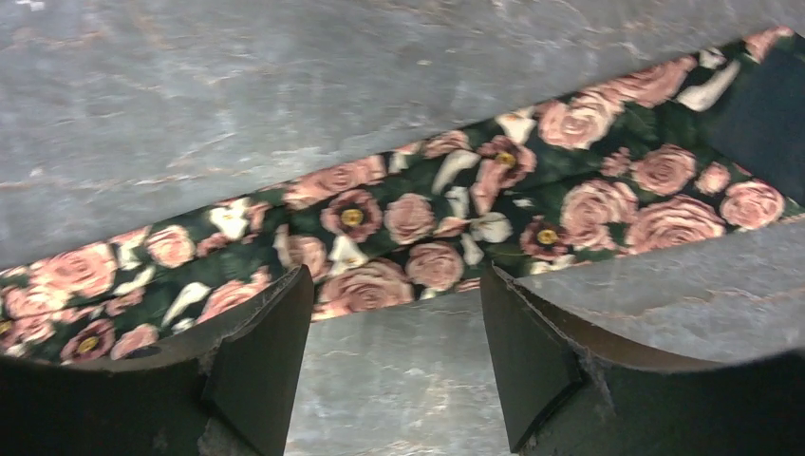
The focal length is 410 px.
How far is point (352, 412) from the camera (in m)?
0.20
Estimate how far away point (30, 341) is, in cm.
20.3
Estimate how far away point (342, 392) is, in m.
0.20
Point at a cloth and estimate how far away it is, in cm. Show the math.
Location: (579, 180)
Opposite edges: (386, 152), (430, 297)
Apparent size = sqrt((430 - 386)**2 + (297 - 152)**2) = 152 px
Physical size ~ 6.8 cm
Distance = focal length * physical size / apparent size = 410 * 6.8 / 152 = 18.3 cm
